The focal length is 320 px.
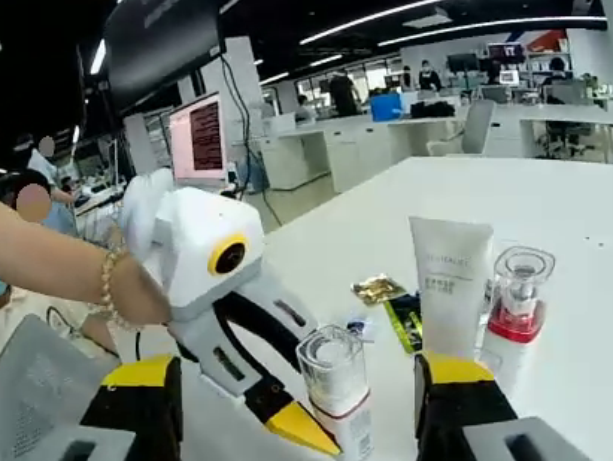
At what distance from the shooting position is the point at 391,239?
24.03 inches

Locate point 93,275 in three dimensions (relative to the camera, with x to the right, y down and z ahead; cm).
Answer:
(-17.8, 3.9, 21.9)

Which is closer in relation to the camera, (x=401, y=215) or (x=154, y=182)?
(x=154, y=182)

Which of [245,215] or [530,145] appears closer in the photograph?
[245,215]

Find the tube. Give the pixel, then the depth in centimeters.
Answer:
(451, 281), 19.9 centimeters

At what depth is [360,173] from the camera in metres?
3.05

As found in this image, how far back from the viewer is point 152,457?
54mm

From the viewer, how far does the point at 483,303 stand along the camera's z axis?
0.19 metres

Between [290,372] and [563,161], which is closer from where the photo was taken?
[290,372]

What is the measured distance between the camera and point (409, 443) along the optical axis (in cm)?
22.3

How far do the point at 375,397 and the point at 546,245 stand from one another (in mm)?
394

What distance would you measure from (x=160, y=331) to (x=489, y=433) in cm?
52.9

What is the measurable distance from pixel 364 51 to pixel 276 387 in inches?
249.57

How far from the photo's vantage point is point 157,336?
46.4cm

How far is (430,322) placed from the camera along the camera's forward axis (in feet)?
0.73

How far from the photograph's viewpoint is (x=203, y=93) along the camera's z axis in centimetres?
81.3

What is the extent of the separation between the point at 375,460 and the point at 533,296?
0.19 m

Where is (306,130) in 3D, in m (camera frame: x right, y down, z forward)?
(0.003, -1.140, 3.478)
